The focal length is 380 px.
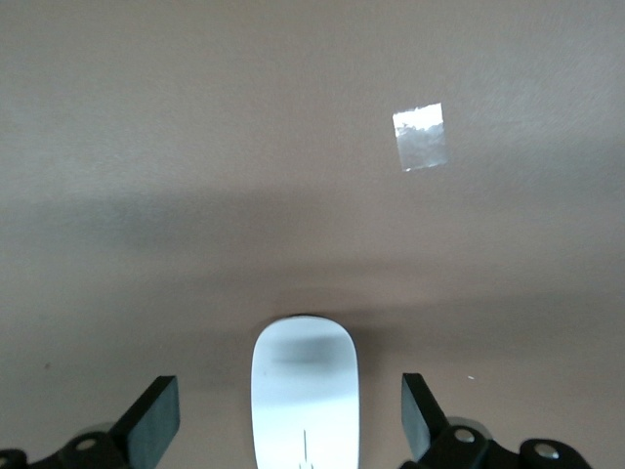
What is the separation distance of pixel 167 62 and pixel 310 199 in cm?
10.0

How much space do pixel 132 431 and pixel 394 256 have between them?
0.469 ft

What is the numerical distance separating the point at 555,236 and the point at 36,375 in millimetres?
313

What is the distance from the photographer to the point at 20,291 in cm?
22.1

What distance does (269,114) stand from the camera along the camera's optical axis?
194mm

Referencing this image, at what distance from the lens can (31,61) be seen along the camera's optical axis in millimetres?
194

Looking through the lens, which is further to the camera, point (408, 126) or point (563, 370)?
point (563, 370)

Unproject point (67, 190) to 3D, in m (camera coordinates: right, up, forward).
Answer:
(-0.136, 0.027, 0.207)

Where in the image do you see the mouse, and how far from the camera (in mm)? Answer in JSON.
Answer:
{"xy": [305, 391], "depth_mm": 205}

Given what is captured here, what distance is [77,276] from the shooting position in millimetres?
217

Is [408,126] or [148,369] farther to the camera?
[148,369]

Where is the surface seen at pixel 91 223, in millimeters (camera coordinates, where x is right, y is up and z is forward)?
(-125, 9, 210)

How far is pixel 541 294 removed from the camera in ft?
0.68

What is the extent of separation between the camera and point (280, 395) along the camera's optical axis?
0.21 metres

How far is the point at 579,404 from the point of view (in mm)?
218

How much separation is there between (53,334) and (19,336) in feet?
0.07

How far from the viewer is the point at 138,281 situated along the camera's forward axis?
216 mm

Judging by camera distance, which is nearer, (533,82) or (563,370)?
(533,82)
